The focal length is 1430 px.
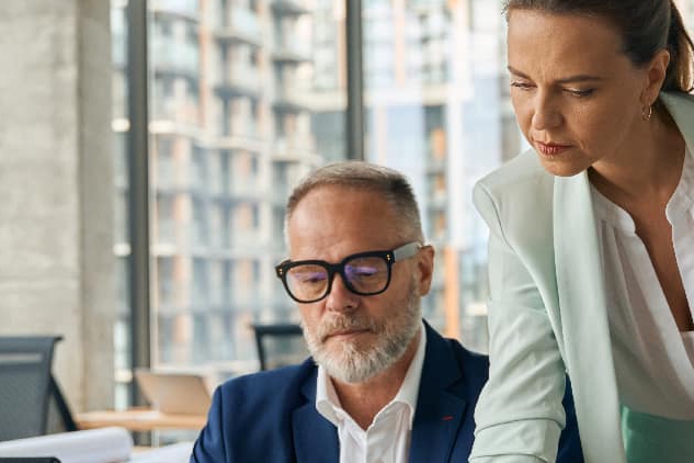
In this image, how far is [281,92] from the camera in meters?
6.99

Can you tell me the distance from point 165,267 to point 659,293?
5666mm

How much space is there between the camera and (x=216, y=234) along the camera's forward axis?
7.11m

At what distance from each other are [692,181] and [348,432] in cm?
57

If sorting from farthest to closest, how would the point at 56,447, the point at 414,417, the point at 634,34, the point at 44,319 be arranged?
the point at 44,319 → the point at 56,447 → the point at 414,417 → the point at 634,34

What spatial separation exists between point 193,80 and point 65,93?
109 centimetres

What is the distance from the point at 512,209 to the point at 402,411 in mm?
387

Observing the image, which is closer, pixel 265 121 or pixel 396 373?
pixel 396 373

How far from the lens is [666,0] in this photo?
153cm

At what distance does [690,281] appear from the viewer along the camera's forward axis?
160 cm

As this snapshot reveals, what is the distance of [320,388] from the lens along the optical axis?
73.9 inches

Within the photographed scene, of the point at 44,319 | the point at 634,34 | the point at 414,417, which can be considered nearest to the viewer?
the point at 634,34

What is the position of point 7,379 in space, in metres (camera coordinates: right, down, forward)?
(-1.07, 0.46, 4.51)

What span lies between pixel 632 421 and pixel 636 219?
0.27 metres

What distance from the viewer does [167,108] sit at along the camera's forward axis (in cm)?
714

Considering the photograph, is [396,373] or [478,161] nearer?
[396,373]

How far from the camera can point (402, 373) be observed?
1.92 meters

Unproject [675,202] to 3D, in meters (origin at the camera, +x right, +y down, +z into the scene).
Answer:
(0.37, -0.03, 1.58)

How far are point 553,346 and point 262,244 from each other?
18.1ft

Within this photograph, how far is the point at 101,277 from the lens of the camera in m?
6.29

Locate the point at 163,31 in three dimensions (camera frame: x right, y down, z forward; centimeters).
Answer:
(-92, -100, 718)

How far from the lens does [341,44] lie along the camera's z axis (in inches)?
271

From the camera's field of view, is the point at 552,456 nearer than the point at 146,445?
Yes
